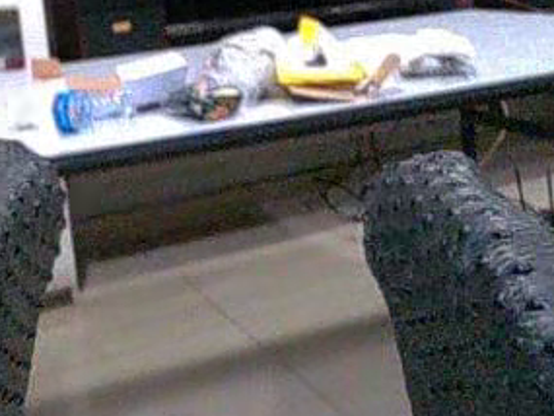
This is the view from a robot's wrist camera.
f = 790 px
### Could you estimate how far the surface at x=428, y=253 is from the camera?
91 mm

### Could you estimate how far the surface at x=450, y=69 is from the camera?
1025 mm

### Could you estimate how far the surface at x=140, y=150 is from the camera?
803 mm

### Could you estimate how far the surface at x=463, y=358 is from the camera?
82 mm

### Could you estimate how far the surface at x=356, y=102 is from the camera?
913 mm

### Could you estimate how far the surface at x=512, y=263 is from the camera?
78 mm

